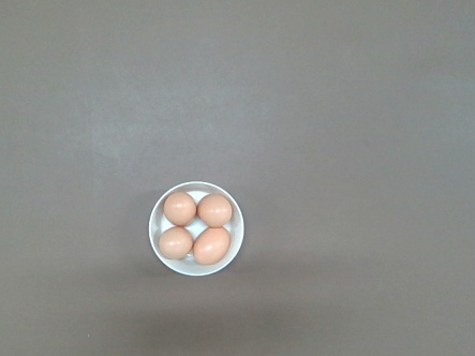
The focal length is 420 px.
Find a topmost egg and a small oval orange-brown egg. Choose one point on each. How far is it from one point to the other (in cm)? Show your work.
Topmost egg: at (214, 209), depth ~ 51.7 cm
Small oval orange-brown egg: at (212, 243), depth ~ 52.4 cm
Gap in the image plane ~ 4.3 cm
Depth gap = 52.4 - 51.7 = 0.7 cm
Straight-line distance = sqrt(gap in the image plane**2 + depth gap**2) = sqrt(4.3**2 + 0.7**2) = 4.4 cm
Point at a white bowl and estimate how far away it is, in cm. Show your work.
Position in the image: (197, 190)
Edges: (149, 228), (243, 228)
Size in pixels = 243 - 149 = 94 px
Actual size ~ 12.1 cm
Distance = focal length * actual size / size in pixels = 420 * 12.1 / 94 = 54.1 cm
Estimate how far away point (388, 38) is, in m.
0.55
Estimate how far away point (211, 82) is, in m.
0.55
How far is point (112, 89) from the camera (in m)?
0.55
